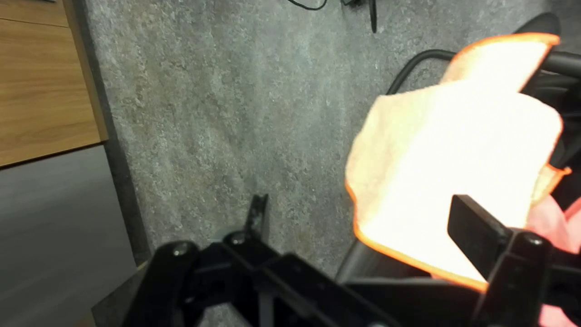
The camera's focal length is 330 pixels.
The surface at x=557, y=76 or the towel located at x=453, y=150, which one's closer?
The towel located at x=453, y=150
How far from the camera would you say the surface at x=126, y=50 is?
141 centimeters
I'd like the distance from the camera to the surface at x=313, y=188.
131 centimeters
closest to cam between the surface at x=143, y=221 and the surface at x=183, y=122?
The surface at x=183, y=122
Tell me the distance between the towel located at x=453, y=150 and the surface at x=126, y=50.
150 centimeters
